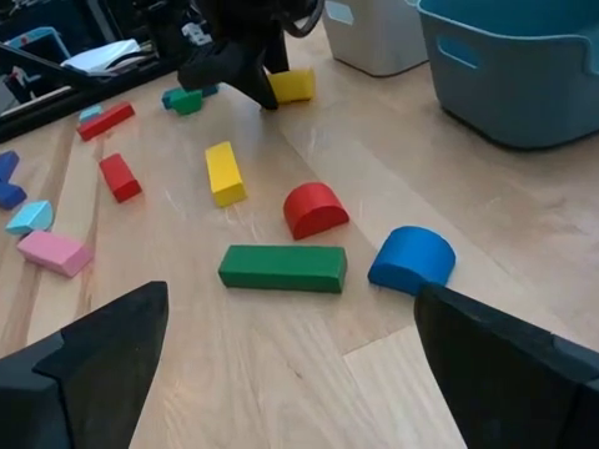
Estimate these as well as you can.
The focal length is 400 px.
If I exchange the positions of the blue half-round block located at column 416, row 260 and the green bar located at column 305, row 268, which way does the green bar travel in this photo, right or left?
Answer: Right
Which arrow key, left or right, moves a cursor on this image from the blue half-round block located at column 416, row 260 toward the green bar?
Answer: Left
